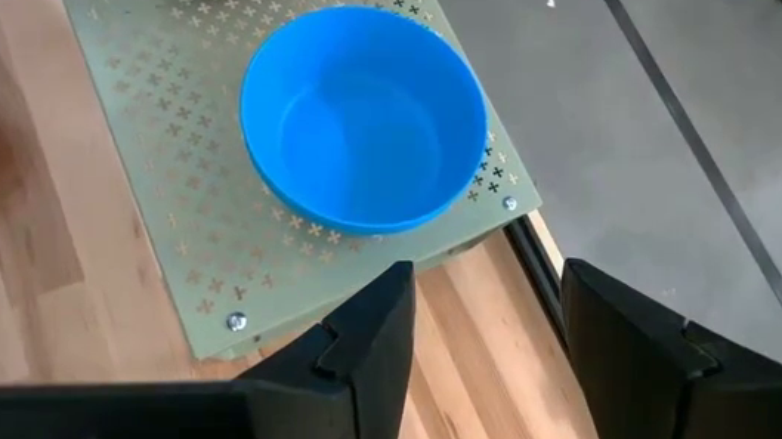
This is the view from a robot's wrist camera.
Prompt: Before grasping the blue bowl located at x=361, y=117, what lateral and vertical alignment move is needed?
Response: The offset is 5.9 cm to the left and 0.2 cm up.

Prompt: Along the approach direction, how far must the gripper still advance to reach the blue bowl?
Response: I'd say 17.6 cm.

